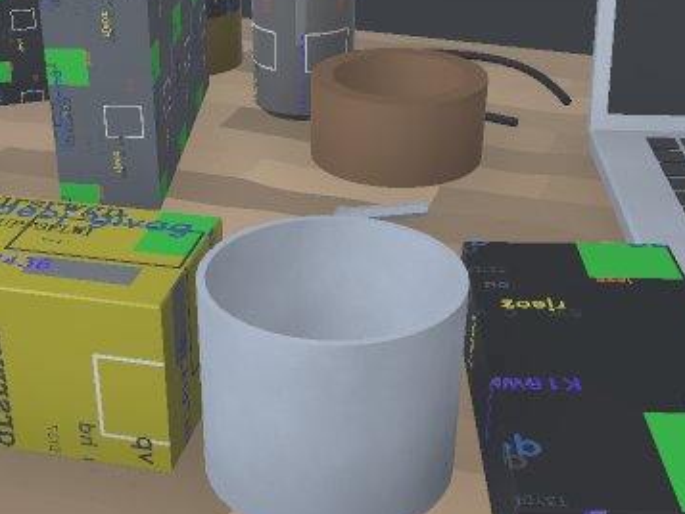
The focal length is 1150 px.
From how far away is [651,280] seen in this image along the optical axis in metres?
0.469

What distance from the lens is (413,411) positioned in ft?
1.210

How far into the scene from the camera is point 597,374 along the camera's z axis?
0.407 meters

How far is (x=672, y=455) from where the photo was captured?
36.7cm

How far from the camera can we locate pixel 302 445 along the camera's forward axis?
14.39 inches

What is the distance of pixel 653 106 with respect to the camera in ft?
2.247

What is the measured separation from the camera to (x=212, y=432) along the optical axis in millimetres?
392

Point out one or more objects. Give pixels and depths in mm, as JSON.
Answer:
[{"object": "mug", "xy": [327, 401], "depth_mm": 357}]

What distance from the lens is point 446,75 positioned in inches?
27.07
